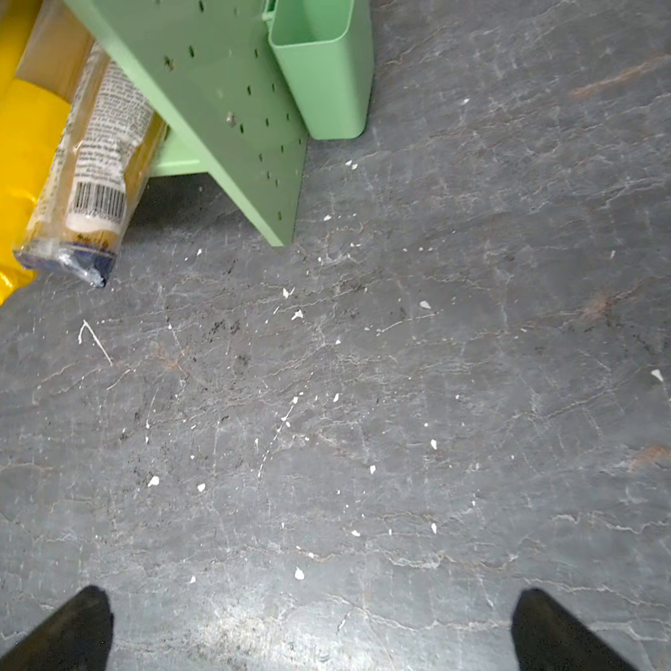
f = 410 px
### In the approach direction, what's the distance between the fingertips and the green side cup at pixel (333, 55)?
300 millimeters from the fingertips.

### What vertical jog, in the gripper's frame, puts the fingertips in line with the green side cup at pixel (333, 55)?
Move the gripper 145 millimeters up.

